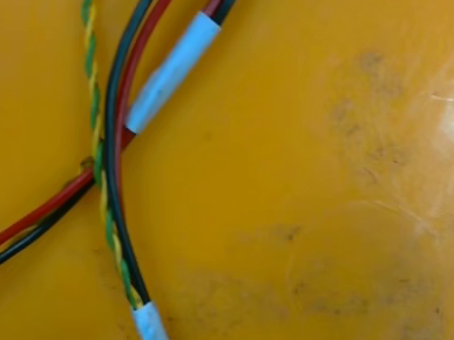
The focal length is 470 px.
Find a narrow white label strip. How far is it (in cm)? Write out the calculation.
Pixel: (201, 32)
Edge pixels: (129, 128), (210, 20)
Span in pixels = sqrt((210 - 129)**2 + (128 - 20)**2) = 135 px
Real span ~ 2.3 cm
Depth = focal length * real span / span in pixels = 470 * 2.3 / 135 = 8.0 cm
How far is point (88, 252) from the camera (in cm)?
9.2
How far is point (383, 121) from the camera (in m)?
0.086
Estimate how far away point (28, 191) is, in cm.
8.9
